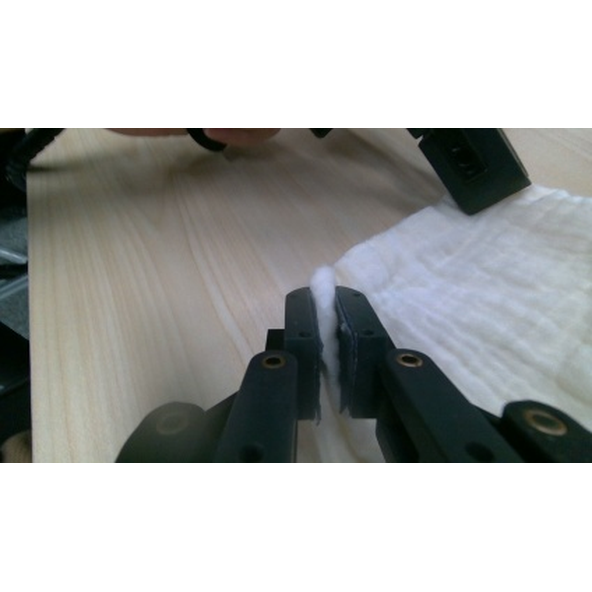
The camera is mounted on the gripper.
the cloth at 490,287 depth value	5 in
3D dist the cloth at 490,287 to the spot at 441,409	3 in
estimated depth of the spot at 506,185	5 in
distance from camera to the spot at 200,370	5 in
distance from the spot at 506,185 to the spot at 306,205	3 in
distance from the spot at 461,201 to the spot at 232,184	5 in
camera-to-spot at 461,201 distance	5 in
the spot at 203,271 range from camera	6 in
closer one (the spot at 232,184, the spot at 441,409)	the spot at 441,409
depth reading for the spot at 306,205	6 in
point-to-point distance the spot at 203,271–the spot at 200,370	2 in
